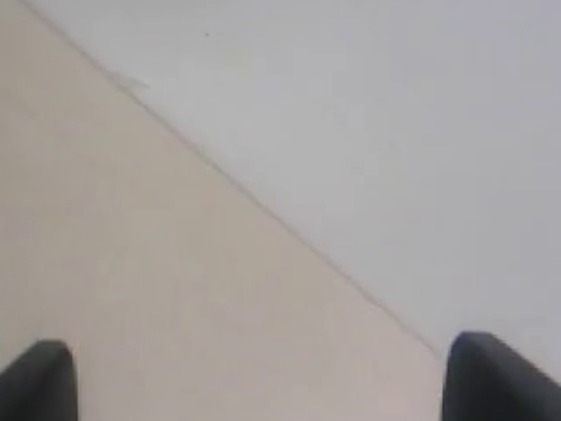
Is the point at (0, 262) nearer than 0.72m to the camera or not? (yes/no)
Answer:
Yes.
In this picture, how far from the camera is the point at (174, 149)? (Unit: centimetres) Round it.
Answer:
That's 53cm.
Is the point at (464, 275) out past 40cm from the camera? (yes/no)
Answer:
Yes.
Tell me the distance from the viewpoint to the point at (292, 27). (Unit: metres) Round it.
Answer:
Depth: 0.43m.
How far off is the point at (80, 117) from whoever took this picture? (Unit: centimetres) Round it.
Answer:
It's 46cm away.
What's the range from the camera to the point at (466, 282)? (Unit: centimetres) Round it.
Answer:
It's 68cm away.
